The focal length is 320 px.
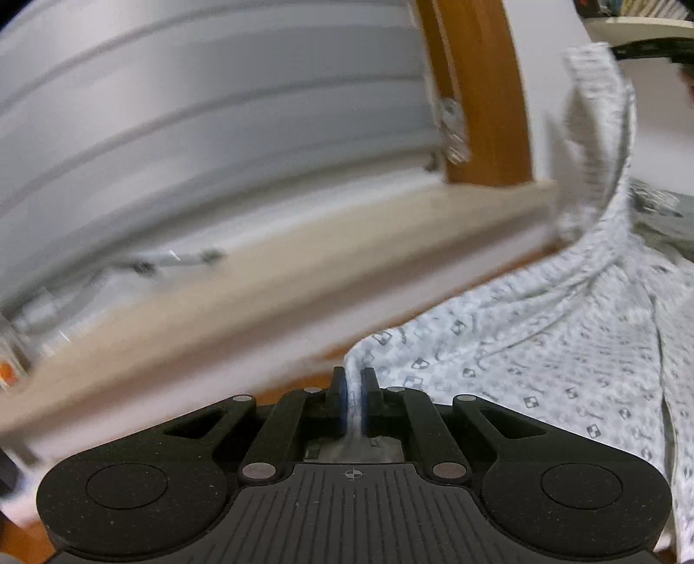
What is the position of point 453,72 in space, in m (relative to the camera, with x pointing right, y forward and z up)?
(0.128, 0.338, 0.294)

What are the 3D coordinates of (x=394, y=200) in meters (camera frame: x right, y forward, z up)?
(0.052, 0.411, 0.125)

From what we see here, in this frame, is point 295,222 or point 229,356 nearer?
point 229,356

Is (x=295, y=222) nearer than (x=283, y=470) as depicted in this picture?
No

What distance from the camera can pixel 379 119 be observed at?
1.187 ft

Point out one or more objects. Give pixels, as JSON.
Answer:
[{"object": "beige window sill", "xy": [260, 295]}, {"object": "white shirt", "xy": [542, 347]}]

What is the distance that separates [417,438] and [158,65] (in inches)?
14.93

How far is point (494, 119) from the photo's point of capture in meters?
0.341

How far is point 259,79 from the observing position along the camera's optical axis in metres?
0.283

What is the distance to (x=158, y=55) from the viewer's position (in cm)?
21.8

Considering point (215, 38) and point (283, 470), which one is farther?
point (215, 38)

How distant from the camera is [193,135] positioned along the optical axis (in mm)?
273

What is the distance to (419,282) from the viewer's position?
37.9 centimetres

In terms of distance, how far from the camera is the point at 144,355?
0.718ft

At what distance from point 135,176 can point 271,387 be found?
0.845 feet

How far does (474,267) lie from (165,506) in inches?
16.74

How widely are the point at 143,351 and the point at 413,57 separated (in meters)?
0.463

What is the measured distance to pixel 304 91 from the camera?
0.310 m
